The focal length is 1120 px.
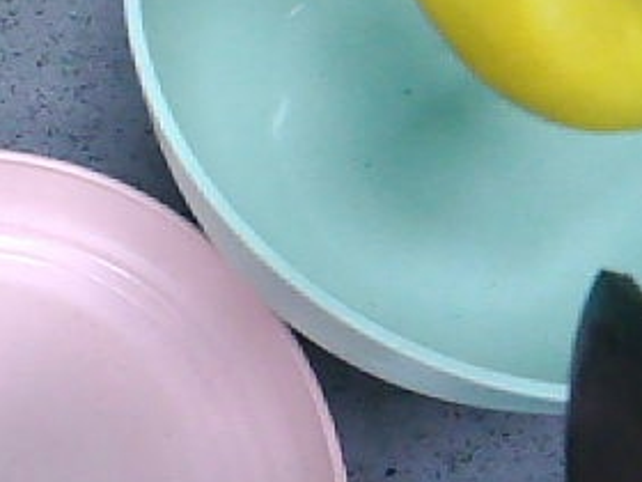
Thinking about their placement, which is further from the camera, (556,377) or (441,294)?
(441,294)

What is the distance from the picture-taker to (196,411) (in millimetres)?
299

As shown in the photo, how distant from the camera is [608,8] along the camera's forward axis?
0.546 ft

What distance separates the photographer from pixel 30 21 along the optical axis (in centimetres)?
34.6

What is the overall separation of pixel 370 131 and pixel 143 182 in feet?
0.231

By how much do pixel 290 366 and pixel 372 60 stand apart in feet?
0.360

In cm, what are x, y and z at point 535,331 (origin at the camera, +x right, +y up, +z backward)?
(5.8, -2.4, -31.1)

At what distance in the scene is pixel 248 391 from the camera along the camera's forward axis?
295 mm

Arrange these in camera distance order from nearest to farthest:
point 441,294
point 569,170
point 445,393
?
point 445,393 → point 441,294 → point 569,170

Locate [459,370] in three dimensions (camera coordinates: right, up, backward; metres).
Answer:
(0.028, -0.026, -0.233)

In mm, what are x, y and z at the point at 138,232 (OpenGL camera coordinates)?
(-49, 2, -303)

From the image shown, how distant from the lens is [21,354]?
29.9 centimetres

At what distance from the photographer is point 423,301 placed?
0.313 metres

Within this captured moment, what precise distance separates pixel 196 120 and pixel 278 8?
2.63 inches

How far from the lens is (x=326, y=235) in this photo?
316mm

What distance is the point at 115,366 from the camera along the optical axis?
0.989ft

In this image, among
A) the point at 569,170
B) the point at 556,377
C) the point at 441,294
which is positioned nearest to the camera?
the point at 556,377

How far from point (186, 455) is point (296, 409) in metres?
0.033

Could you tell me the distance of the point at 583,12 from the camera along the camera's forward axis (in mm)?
165

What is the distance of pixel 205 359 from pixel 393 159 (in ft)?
0.281

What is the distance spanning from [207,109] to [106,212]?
3.9 cm

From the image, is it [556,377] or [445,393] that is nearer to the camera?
[445,393]

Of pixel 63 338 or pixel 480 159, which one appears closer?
pixel 63 338
